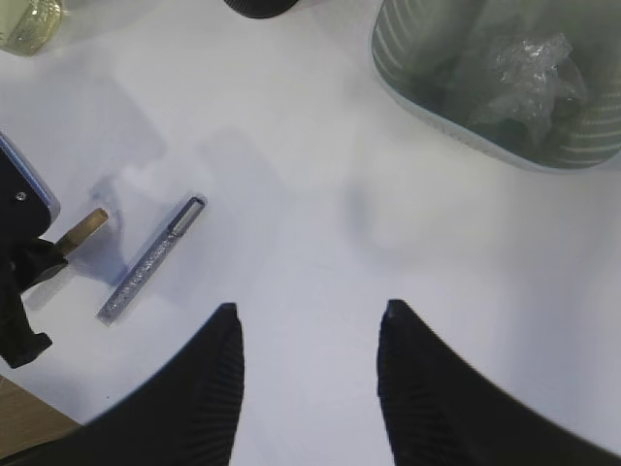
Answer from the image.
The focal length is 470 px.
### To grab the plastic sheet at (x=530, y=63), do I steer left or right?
right

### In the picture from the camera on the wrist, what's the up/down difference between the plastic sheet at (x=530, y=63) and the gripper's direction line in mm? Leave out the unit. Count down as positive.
-36

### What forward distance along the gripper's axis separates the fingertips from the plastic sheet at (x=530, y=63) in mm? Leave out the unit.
204

